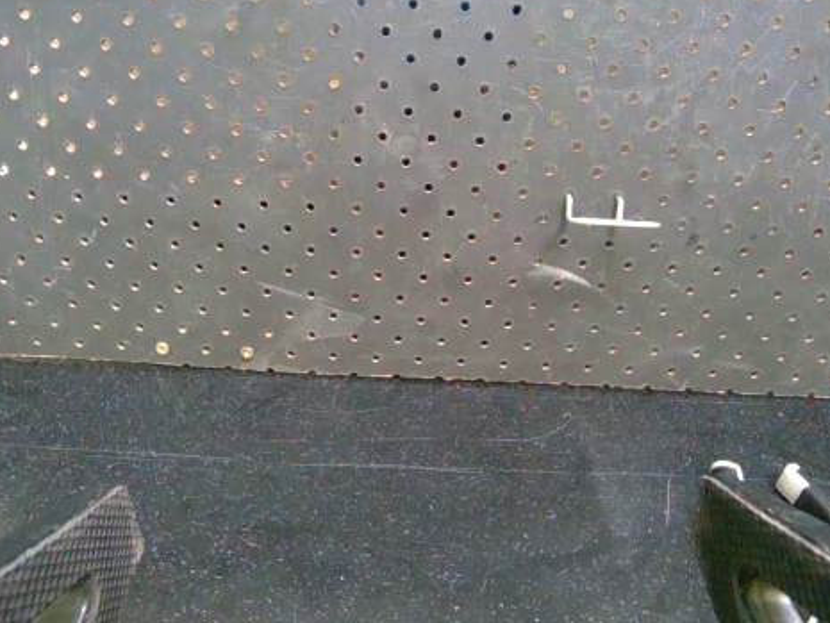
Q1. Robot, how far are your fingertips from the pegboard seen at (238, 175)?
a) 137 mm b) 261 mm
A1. b)

